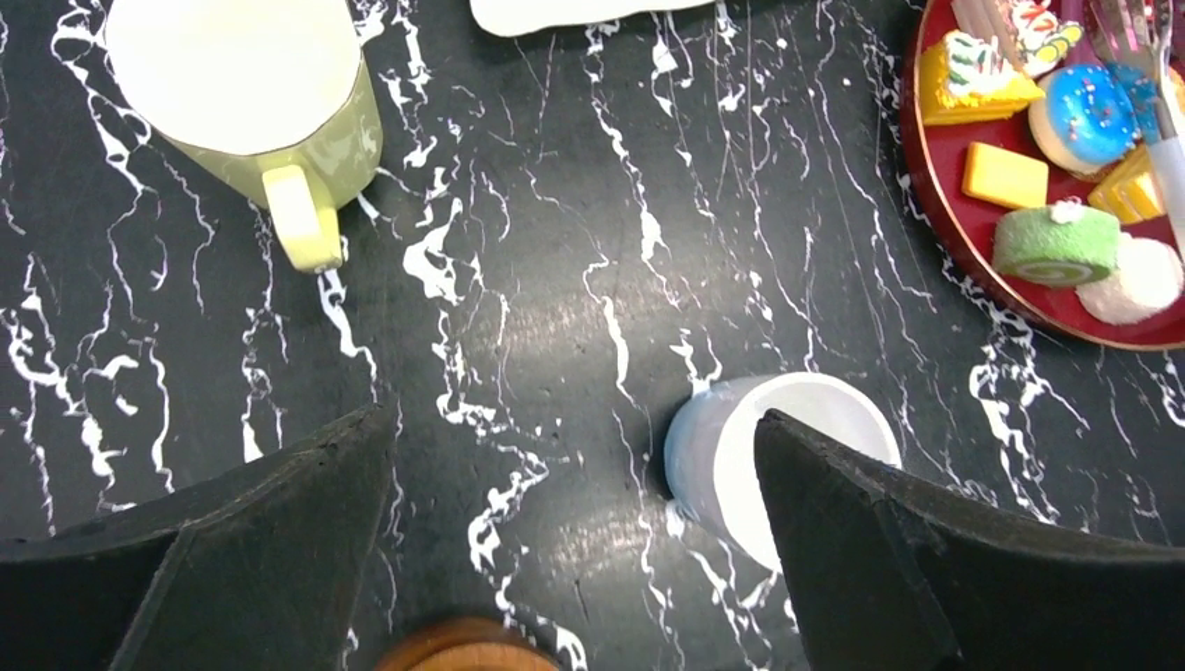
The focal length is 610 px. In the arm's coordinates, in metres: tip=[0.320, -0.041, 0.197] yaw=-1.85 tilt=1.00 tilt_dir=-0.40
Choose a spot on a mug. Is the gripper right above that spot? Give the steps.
Mug: at (241, 73)
Spot straight below the gripper: (514, 410)
Gap right in the picture ≈ -0.114 m
Gap up in the picture ≈ 0.128 m
Picture right, in the arm's axes = (cos(yaw), sin(yaw)) = (cos(-1.85), sin(-1.85)) = (-0.276, -0.961)
Picture up, in the arm's axes = (-sin(yaw), cos(yaw)) = (0.961, -0.276)
Move = gap right · picture right + gap up · picture up = -0.114 · (-0.276, -0.961) + 0.128 · (0.961, -0.276) = (0.154, 0.074) m
New position = tip + move = (0.320, -0.041) + (0.154, 0.074) = (0.474, 0.033) m
Length of the move = √(0.154² + 0.074²) = 0.171 m
Lined up (within 0.02 m)? 0.171 ≥ 0.02, so no
